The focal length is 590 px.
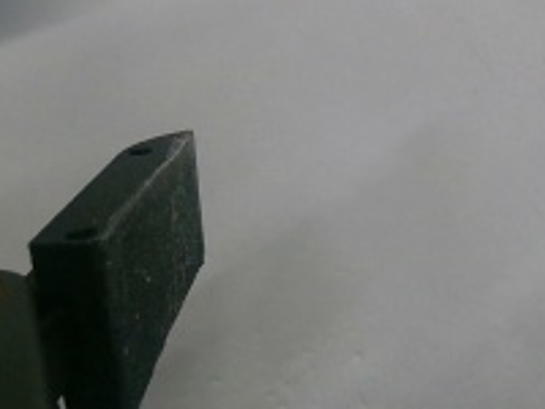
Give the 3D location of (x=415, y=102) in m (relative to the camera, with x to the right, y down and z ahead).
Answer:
(0.040, -0.029, 0.161)

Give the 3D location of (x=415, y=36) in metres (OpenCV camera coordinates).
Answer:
(0.043, -0.050, 0.171)

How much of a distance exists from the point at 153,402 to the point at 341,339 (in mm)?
41

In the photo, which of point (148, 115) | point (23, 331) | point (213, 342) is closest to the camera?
point (23, 331)

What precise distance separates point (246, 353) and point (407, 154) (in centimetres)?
6.5

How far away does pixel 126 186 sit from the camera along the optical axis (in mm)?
87

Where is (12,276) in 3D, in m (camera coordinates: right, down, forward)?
(-0.032, 0.009, 0.080)

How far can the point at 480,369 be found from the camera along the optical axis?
0.131m

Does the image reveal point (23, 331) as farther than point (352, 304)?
No

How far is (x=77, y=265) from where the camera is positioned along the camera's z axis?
76 millimetres

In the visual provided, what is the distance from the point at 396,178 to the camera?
15.0cm

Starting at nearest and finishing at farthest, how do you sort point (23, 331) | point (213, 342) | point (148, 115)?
point (23, 331)
point (213, 342)
point (148, 115)

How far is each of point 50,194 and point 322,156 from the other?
6.4cm

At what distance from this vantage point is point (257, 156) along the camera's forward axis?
15.1 cm

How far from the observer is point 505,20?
0.176 m

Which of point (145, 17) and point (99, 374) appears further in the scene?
point (145, 17)

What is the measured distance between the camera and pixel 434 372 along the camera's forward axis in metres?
0.131

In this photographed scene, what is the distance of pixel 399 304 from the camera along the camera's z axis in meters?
0.137

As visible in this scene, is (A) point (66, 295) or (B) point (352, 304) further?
(B) point (352, 304)

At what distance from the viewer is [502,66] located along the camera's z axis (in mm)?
168

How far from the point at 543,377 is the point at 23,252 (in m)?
0.121
